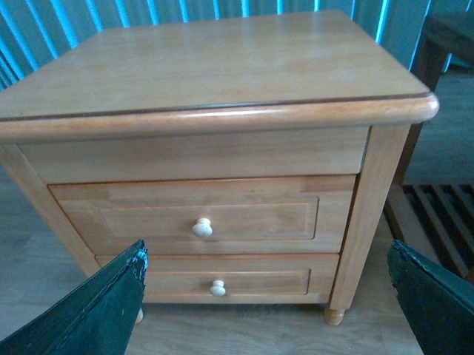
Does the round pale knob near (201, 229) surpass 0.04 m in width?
Nope
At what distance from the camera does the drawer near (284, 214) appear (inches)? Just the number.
14.6
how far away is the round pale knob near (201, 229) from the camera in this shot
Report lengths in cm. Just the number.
36.9
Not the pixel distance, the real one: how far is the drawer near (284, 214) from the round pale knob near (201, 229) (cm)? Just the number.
10.5
